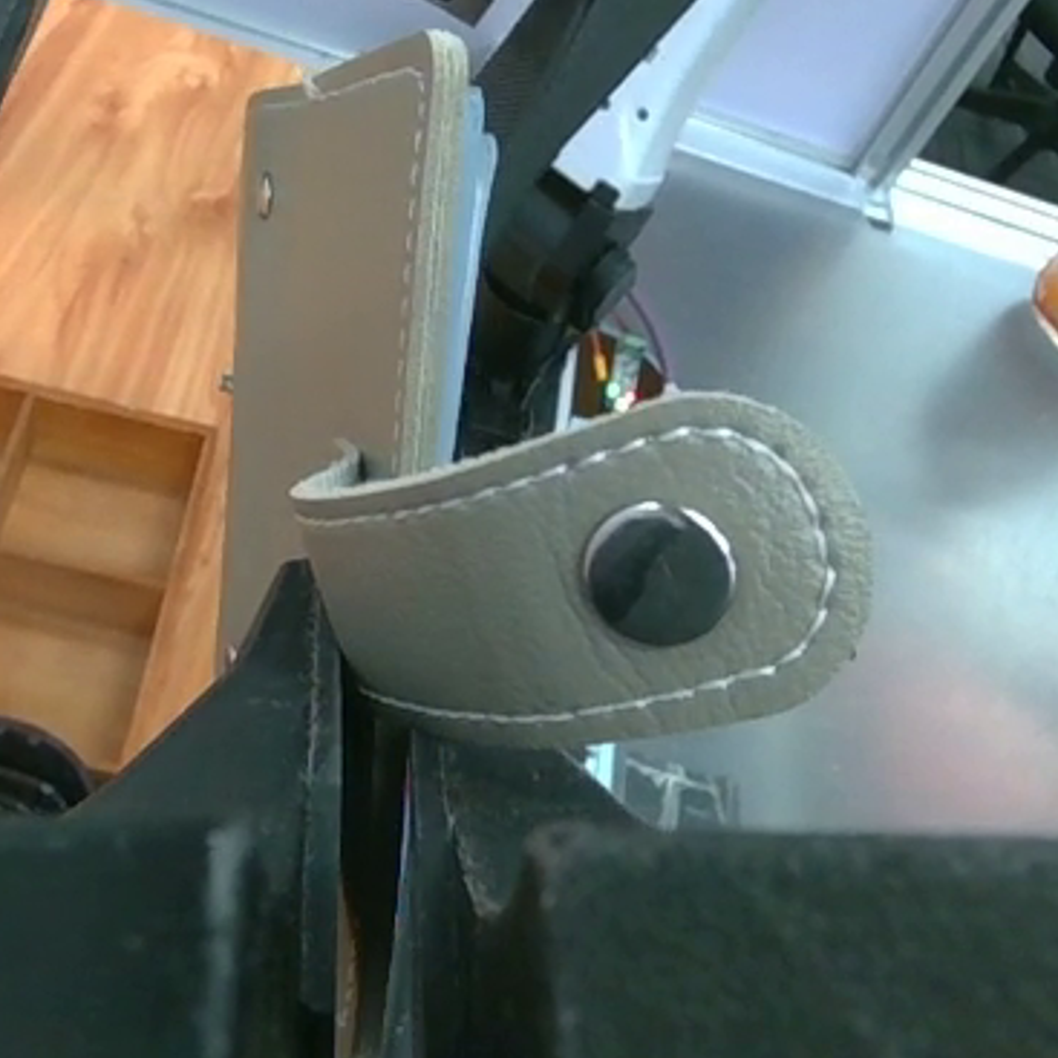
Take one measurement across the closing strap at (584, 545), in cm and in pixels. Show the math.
True size ~ 2.1 cm
Opposite edges: (566, 434), (617, 738)
Size in the image = sqrt((617 - 566)**2 + (738 - 434)**2) = 308 px
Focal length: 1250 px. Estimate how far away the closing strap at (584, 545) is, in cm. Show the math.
Depth = focal length * true size / size in the image = 1250 * 2.1 / 308 = 8.5 cm
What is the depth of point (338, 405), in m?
0.126
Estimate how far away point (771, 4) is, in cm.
84.8
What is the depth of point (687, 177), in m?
0.875
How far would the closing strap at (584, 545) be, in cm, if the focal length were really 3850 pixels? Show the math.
Depth = focal length * true size / size in the image = 3850 * 2.1 / 308 = 26.2 cm
